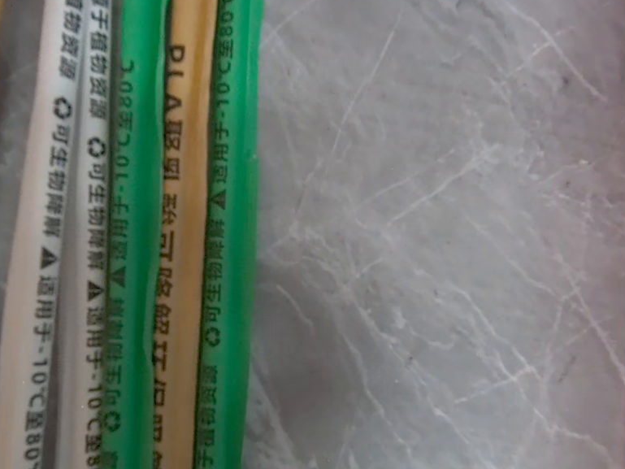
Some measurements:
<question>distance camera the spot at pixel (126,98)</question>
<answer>11.9 centimetres</answer>
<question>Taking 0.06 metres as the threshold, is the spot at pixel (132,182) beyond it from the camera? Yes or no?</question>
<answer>yes</answer>
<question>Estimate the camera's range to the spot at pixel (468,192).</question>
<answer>13.9 centimetres</answer>
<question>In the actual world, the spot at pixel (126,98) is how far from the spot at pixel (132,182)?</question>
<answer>1.7 centimetres</answer>
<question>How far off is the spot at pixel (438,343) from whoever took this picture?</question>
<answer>13.6 centimetres</answer>
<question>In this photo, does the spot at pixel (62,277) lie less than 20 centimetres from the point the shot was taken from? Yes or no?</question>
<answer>yes</answer>
